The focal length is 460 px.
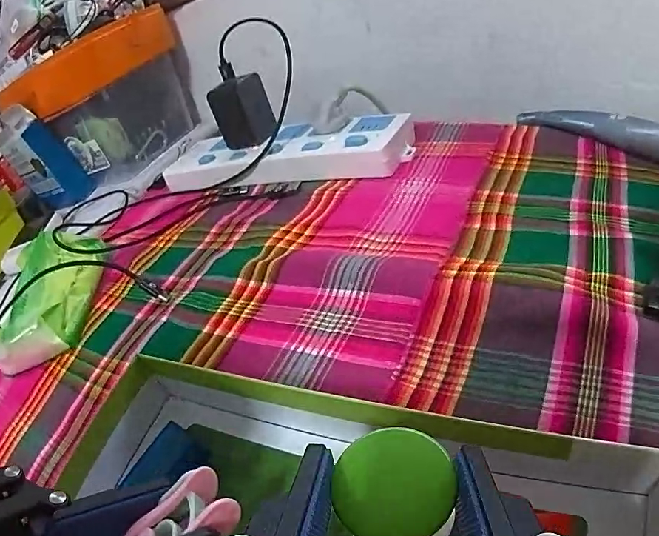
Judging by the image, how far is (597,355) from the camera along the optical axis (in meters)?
0.175

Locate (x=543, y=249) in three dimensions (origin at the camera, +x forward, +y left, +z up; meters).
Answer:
(0.241, -0.122, 0.014)

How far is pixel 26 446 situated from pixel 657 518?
1.155 feet

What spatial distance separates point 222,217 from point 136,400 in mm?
199

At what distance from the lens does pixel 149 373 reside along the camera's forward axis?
0.723ft

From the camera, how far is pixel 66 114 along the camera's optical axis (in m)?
0.527

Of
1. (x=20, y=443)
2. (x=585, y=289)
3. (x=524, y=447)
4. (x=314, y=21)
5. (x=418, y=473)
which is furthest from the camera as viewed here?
(x=314, y=21)

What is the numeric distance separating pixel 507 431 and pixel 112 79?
59.5 centimetres

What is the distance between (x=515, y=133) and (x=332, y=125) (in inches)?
6.21

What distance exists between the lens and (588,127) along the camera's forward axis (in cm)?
31.8

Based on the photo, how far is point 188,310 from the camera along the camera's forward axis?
287 mm

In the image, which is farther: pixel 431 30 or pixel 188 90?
pixel 188 90

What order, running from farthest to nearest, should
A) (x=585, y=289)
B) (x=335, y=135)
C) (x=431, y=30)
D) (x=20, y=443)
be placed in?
(x=431, y=30)
(x=335, y=135)
(x=20, y=443)
(x=585, y=289)

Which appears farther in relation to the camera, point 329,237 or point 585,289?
point 329,237

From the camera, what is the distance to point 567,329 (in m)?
0.189

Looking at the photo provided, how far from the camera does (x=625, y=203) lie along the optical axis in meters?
0.254

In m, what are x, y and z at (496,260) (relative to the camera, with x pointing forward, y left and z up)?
(0.242, -0.092, 0.006)

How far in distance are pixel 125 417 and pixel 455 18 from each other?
0.492m

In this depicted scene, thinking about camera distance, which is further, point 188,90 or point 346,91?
point 188,90

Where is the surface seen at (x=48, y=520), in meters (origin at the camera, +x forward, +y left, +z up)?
(0.117, 0.101, -0.079)

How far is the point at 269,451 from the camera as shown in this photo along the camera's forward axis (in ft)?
0.616

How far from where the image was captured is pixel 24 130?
507 millimetres

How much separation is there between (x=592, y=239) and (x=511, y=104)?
1.003ft
